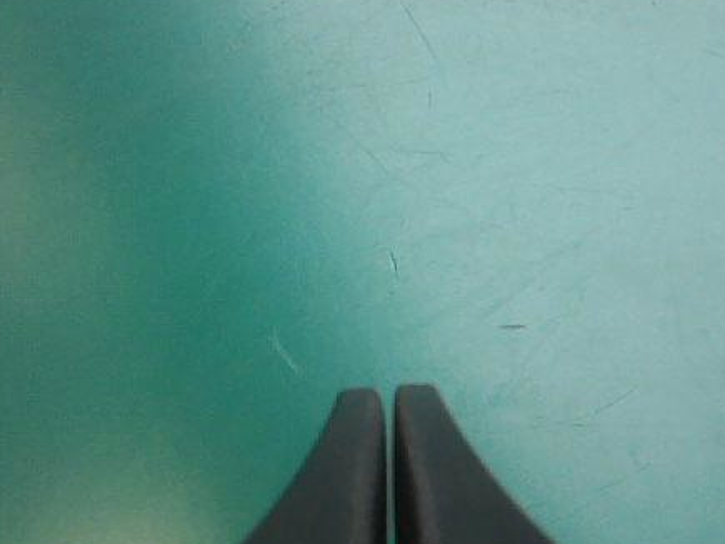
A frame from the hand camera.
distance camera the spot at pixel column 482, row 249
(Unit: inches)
That's 12 in.
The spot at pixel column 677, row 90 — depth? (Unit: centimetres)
It's about 30 cm away.
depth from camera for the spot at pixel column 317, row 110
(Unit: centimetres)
Around 31 cm.
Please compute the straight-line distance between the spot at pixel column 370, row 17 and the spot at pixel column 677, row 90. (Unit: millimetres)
I'd say 119 mm.
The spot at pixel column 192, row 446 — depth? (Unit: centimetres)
About 30 cm from the camera.
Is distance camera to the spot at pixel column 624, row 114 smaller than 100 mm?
No
